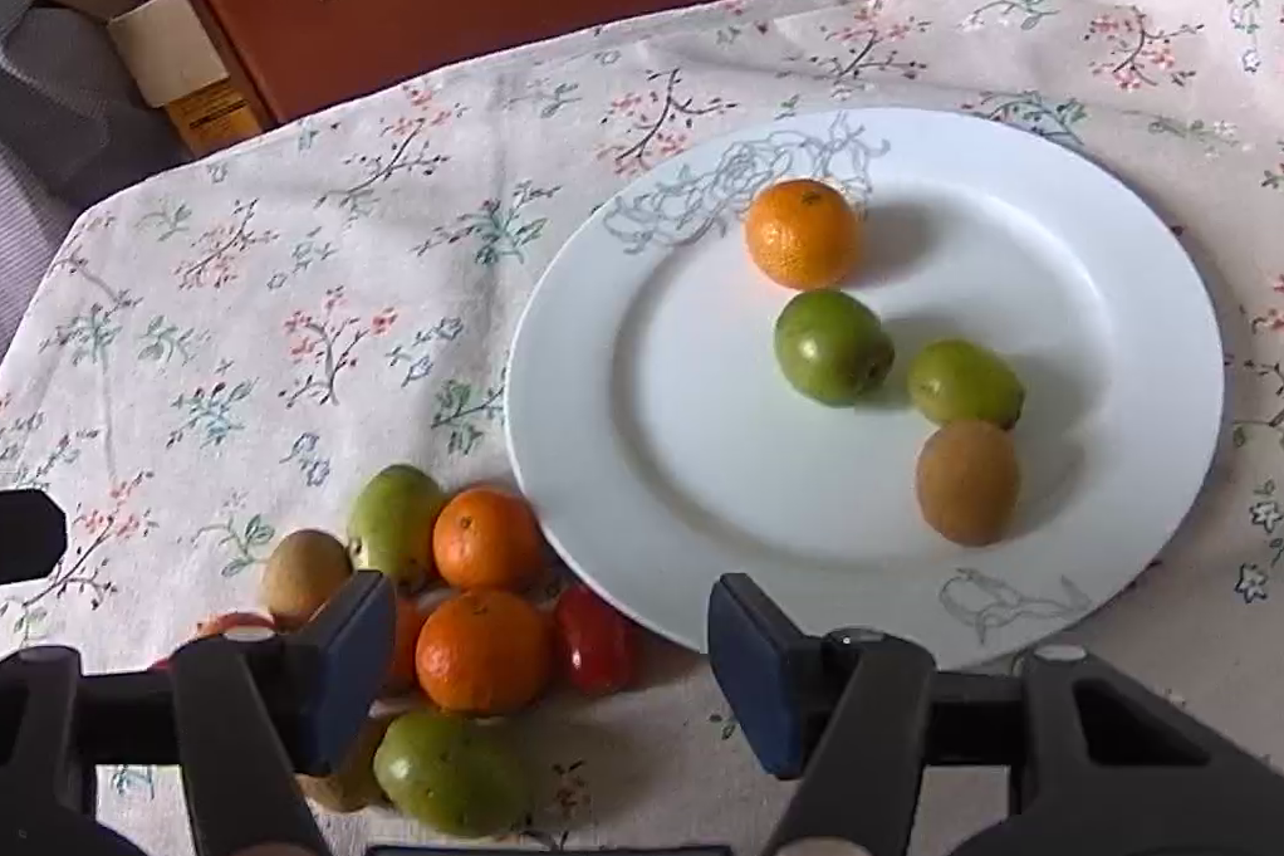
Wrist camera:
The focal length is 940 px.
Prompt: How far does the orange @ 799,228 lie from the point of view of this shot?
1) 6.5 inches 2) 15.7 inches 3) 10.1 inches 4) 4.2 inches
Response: 3) 10.1 inches

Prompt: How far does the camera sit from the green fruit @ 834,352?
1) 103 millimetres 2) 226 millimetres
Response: 2) 226 millimetres

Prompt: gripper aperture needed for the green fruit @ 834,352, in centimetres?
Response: 2.8 centimetres

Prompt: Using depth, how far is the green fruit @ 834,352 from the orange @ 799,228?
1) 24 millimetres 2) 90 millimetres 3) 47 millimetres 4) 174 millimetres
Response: 3) 47 millimetres

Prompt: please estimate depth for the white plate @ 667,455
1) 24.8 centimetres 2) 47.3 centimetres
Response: 1) 24.8 centimetres

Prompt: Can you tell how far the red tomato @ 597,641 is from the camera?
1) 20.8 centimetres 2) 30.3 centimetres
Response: 1) 20.8 centimetres

